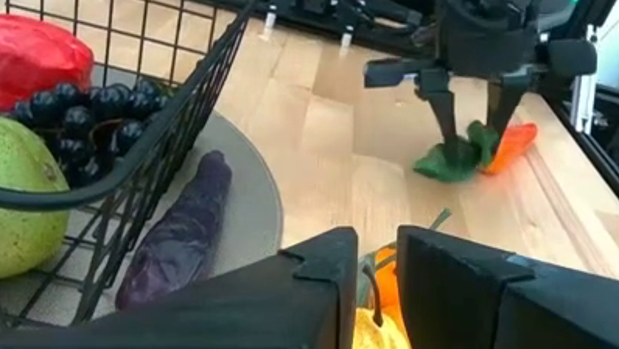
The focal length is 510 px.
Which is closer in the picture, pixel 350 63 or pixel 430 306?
pixel 430 306

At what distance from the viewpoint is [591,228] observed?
0.44m

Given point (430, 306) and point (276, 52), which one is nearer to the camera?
point (430, 306)

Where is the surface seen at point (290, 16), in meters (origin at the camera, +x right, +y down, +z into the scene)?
(-0.024, -0.201, 0.641)

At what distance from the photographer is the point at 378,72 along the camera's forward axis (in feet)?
1.38

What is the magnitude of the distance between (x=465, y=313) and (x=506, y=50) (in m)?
0.34

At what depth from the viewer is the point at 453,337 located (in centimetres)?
7.4

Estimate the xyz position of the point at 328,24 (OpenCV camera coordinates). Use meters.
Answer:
(0.026, -0.193, 0.644)

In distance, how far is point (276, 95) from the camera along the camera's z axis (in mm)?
505

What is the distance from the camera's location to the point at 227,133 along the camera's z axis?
1.380 ft

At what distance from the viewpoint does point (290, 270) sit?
2.67 inches

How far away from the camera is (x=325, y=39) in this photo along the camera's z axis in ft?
2.17

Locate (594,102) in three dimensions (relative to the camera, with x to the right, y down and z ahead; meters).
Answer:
(0.395, -0.100, 0.675)

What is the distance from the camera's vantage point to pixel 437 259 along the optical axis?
0.08m

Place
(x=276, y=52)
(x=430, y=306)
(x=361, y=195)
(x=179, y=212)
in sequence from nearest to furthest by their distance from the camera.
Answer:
(x=430, y=306), (x=179, y=212), (x=361, y=195), (x=276, y=52)

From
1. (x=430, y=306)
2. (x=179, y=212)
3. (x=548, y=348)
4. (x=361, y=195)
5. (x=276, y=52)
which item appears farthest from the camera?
(x=276, y=52)

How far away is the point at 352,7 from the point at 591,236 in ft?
1.32

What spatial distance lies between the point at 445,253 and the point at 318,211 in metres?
0.30

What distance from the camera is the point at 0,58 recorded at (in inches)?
12.33

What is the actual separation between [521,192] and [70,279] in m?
0.38

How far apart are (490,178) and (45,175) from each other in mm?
376

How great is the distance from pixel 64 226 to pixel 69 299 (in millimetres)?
42

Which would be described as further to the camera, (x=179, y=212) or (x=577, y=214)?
(x=577, y=214)
